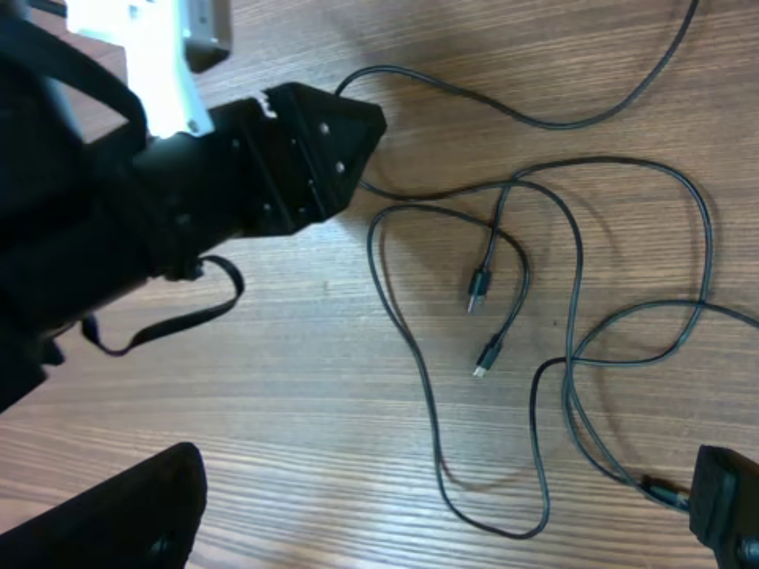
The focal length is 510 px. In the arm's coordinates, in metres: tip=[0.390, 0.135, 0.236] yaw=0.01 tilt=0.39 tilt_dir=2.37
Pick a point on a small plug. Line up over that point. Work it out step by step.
Small plug: at (481, 275)
Going straight down, the gripper lands at: (567, 281)
Gap right in the image: about -0.055 m
Gap up in the image: about 0.002 m
Image right, in the arm's axes = (cos(yaw), sin(yaw)) = (cos(0.01), sin(0.01)) = (1.000, 0.010)
Image up, in the arm's axes = (-sin(yaw), cos(yaw)) = (-0.010, 1.000)
Move = gap right * image right + gap up * image up = -0.055 * (1.000, 0.010) + 0.002 * (-0.010, 1.000) = (-0.055, 0.001) m
New position = tip + move = (0.390, 0.135) + (-0.055, 0.001) = (0.335, 0.136) m
Length of the move = sqrt((-0.055)^2 + 0.001^2) = 0.055 m
Lined up already (within 0.02 m)? 0.055 >= 0.02, so no
